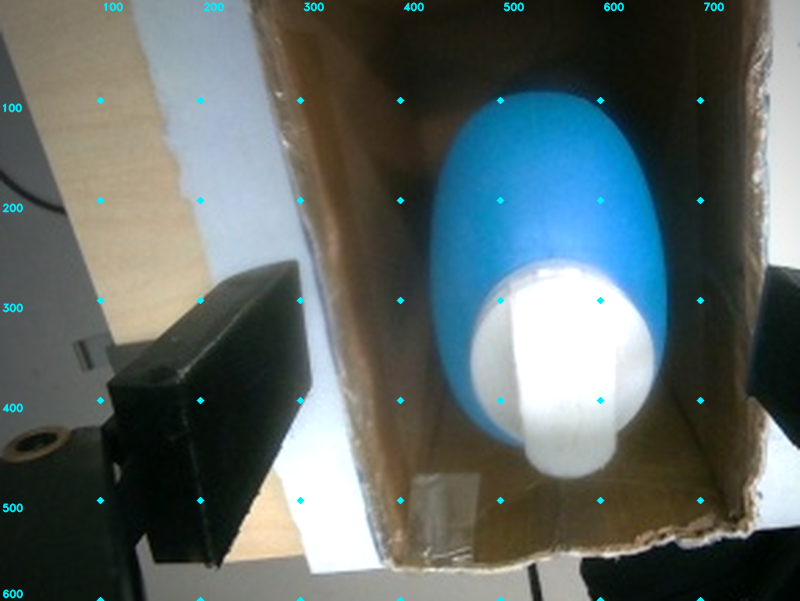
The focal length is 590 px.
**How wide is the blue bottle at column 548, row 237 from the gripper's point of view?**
52 millimetres

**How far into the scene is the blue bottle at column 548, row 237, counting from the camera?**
118 millimetres

